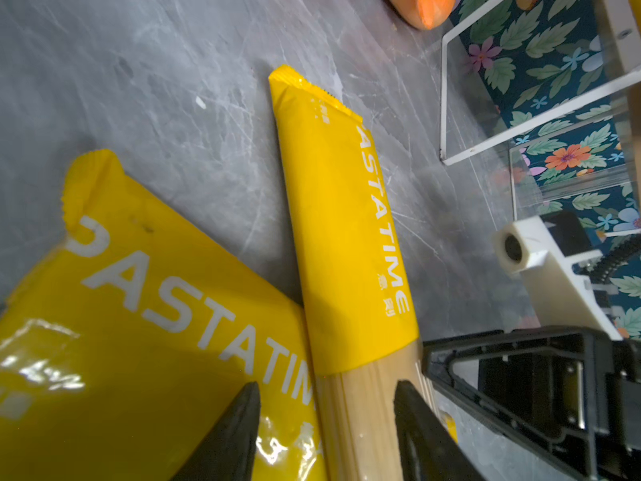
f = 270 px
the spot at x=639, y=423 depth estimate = 4.3 in
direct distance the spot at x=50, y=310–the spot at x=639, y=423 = 8.7 in
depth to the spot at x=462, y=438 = 9.6 in
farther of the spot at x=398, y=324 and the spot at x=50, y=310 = The spot at x=398, y=324
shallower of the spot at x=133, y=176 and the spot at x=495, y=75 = The spot at x=133, y=176
